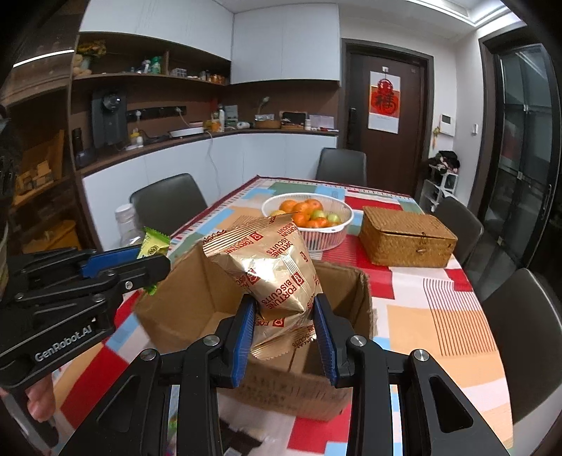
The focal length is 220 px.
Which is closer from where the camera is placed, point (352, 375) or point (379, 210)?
point (352, 375)

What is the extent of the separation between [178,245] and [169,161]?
2.723ft

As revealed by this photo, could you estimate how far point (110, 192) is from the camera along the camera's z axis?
0.742 metres

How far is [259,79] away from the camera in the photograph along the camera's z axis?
5.063 feet

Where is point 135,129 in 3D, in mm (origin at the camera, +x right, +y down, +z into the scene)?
(-1049, -794, 1106)

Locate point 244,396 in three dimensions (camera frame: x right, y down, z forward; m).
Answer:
(-0.046, 0.182, 0.203)

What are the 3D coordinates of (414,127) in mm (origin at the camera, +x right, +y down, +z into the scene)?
(1397, -1229, 1774)

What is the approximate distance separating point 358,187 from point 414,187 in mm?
1437

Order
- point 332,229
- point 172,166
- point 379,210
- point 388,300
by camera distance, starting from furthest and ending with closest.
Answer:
point 172,166 > point 379,210 > point 332,229 > point 388,300

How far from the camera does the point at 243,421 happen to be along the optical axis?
0.204m

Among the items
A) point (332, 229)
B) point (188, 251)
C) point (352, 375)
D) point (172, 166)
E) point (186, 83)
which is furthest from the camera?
point (186, 83)

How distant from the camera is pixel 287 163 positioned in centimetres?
191.5

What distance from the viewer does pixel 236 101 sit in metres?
1.948

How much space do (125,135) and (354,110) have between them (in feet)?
6.843

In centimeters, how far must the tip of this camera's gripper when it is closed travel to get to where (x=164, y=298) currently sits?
17.7

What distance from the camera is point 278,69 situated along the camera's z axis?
146.1cm

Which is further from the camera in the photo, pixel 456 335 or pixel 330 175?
pixel 330 175

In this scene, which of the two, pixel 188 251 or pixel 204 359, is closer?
pixel 204 359

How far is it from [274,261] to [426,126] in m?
2.382

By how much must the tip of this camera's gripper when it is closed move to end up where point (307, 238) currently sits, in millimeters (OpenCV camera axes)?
(54, -44, 383)

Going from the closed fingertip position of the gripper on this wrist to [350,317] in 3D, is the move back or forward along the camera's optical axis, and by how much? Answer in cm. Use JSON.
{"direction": "forward", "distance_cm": 14.0}

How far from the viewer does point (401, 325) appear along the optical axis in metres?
0.336

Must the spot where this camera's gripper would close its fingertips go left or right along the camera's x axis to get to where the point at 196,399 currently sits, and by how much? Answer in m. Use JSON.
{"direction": "left", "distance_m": 0.027}

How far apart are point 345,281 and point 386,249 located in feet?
0.888

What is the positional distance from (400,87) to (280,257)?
2.520 metres

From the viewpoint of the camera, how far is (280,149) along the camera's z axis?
6.128 ft

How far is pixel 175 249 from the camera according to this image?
526 millimetres
